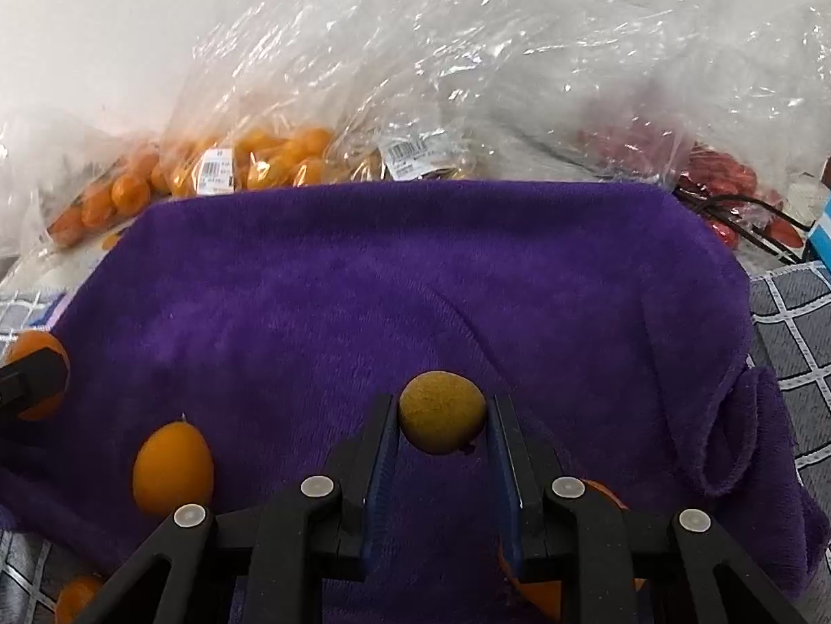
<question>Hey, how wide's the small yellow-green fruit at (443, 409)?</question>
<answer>Roughly 2.3 cm.</answer>
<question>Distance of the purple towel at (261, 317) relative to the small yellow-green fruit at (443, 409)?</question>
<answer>Close to 13.0 cm.</answer>
